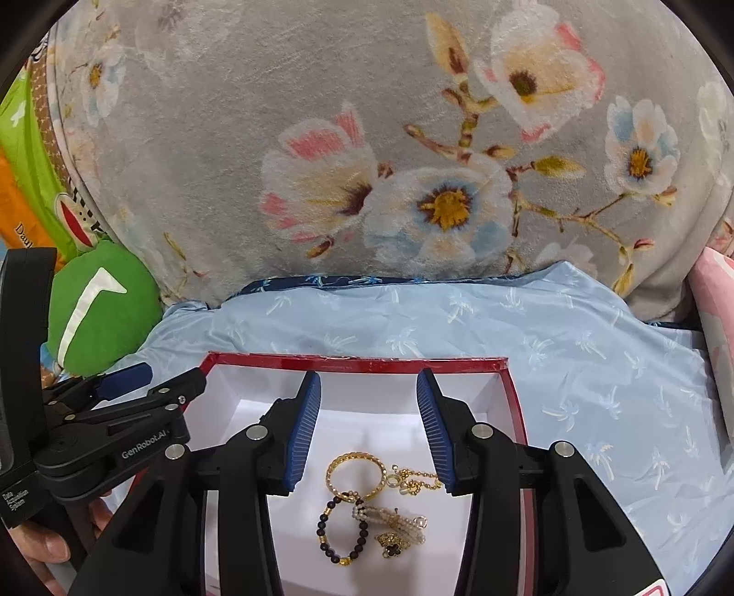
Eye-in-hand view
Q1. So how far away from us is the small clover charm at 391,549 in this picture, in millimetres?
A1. 181 mm.

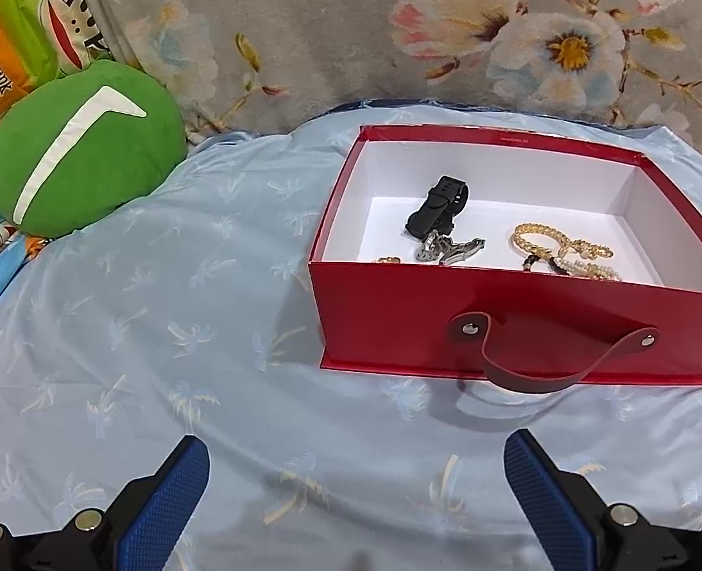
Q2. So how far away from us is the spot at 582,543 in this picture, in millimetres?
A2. 57 mm.

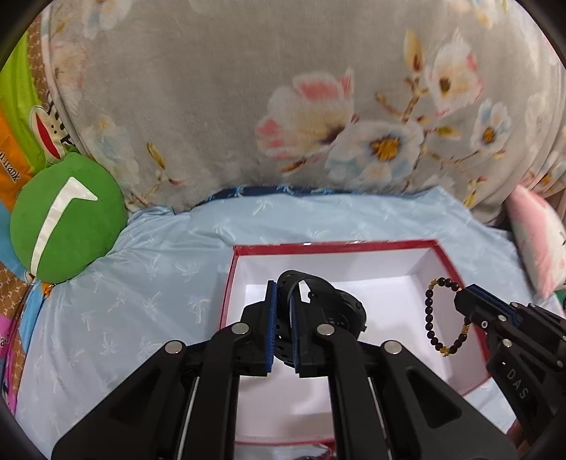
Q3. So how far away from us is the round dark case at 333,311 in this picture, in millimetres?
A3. 130 mm.

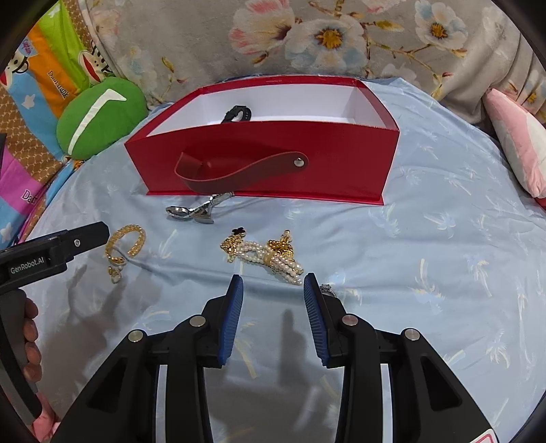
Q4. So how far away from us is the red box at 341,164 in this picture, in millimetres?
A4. 194 mm.

